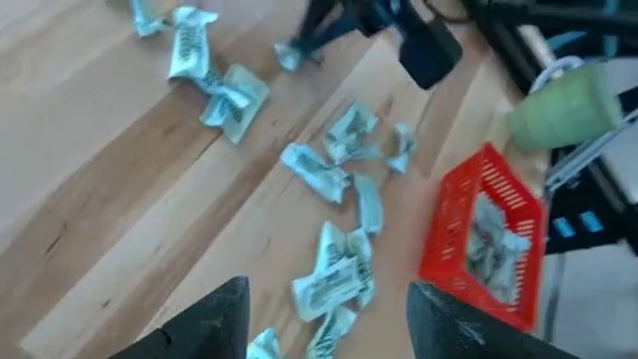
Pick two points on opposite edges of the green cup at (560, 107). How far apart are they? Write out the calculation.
Actual size ≈ 8.3 cm
Edge pixels: (549, 83), (576, 142)
Size in the image = √((576 - 549)² + (142 - 83)²) = 65 px
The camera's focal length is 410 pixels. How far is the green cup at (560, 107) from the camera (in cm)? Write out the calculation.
Depth = focal length × actual size / size in the image = 410 × 8.3 / 65 = 52.4 cm
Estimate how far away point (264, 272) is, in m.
0.286
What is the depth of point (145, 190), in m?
0.252
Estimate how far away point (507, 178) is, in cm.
41.7
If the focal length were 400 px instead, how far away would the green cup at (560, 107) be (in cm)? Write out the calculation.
Depth = focal length × actual size / size in the image = 400 × 8.3 / 65 = 51.1 cm
